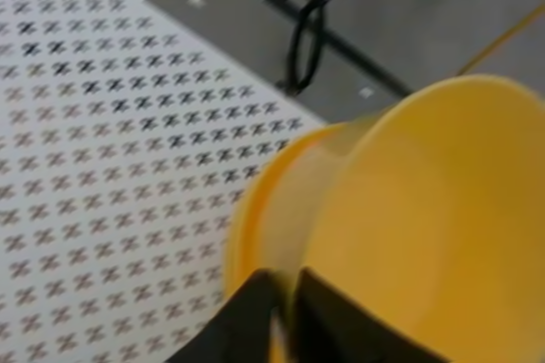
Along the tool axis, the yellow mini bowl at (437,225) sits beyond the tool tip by 54 millimeters.
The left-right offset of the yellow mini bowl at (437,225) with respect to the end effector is 69 millimeters right.
